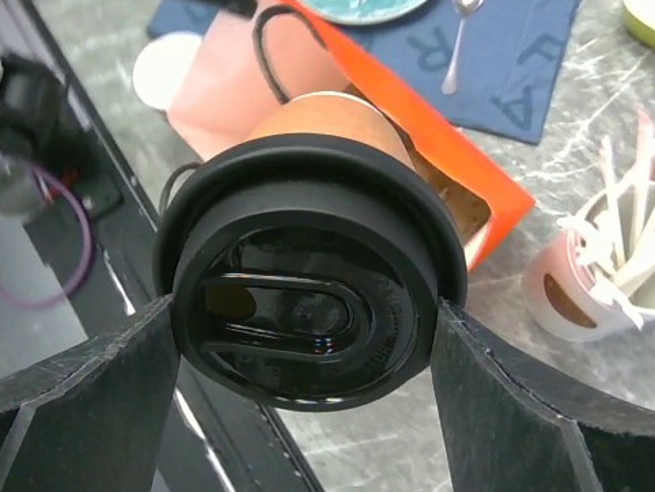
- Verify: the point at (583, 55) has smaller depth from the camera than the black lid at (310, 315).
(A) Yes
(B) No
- (B)
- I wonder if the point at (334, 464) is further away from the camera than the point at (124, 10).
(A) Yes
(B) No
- (B)
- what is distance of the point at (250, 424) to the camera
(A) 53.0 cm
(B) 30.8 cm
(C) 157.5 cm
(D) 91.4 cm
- (A)
